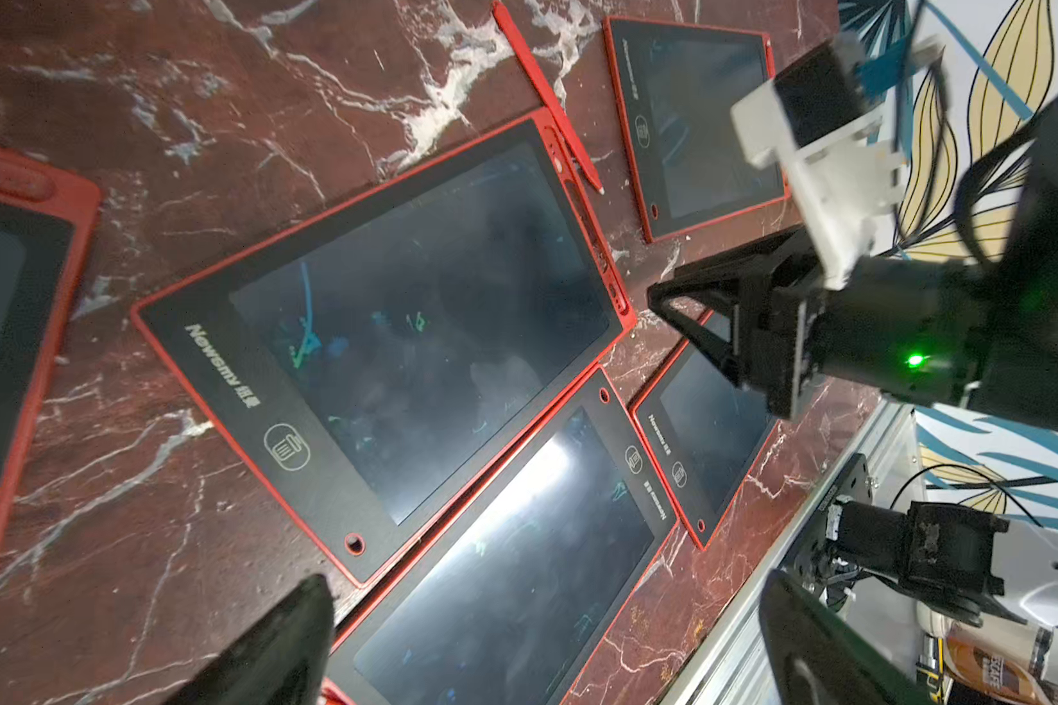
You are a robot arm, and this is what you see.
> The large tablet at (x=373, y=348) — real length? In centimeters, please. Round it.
23 centimetres
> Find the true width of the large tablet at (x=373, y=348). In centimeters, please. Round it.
14 centimetres
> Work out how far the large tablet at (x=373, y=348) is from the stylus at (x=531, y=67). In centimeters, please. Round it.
18 centimetres
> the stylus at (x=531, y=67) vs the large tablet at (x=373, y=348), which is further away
the stylus
